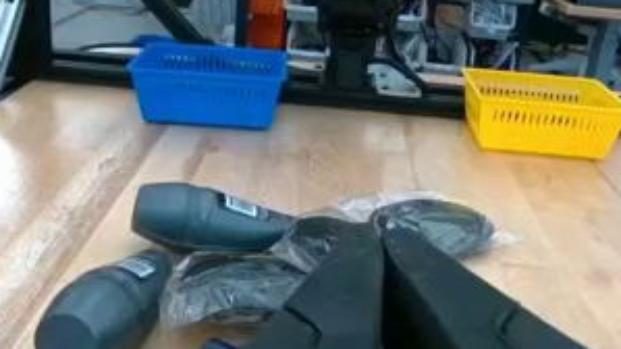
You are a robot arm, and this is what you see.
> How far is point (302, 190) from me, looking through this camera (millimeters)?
558 millimeters from the camera.
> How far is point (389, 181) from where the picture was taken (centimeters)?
59.1 centimeters or so.
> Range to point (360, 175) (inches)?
Point (360, 175) sits about 23.4 inches away.
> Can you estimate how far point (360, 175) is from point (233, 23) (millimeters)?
That's roughly 2289 millimeters.
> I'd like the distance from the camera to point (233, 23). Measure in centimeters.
276.9 centimeters, roughly.
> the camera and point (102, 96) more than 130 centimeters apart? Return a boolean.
False
